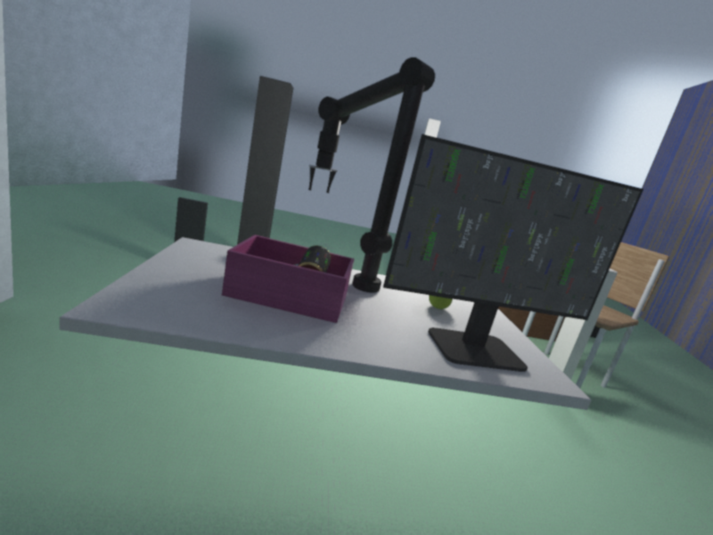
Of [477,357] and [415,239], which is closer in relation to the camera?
[415,239]

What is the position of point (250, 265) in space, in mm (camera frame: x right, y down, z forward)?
(-258, -5, 949)

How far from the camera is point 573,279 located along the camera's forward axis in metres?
0.97

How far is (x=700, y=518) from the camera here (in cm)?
147.2

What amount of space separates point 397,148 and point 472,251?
40.5 centimetres

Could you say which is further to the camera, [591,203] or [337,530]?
[337,530]

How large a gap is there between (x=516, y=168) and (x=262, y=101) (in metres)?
2.12

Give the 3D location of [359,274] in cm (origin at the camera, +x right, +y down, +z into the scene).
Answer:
(1.0, 2.2, 128.2)

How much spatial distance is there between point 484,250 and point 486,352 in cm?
26.5

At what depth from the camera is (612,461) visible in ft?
5.53

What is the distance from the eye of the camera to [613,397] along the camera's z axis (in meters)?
2.26

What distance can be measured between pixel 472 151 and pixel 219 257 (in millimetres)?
832

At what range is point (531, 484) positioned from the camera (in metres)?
1.45

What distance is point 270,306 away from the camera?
0.97 meters

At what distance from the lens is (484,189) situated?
0.86 metres

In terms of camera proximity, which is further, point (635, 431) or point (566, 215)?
point (635, 431)

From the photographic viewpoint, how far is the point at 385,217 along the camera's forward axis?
3.876 feet
